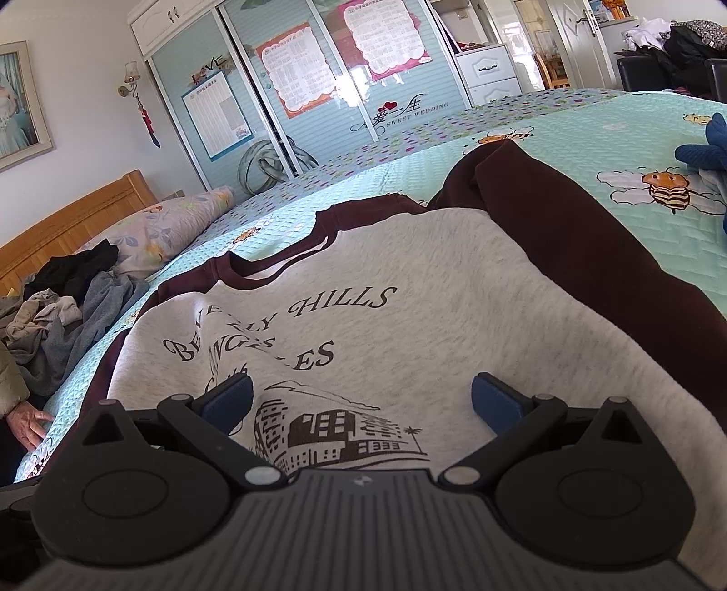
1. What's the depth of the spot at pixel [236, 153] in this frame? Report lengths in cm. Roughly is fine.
Approx. 227cm.
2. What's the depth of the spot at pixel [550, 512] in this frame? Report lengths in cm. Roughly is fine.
Approx. 4cm.
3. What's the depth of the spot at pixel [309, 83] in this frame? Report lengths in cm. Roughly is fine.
Approx. 202cm.
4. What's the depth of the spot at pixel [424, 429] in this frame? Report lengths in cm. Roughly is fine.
Approx. 13cm.
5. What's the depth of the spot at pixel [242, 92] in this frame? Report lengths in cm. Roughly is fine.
Approx. 202cm.
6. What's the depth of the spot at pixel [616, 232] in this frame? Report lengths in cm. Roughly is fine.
Approx. 13cm.
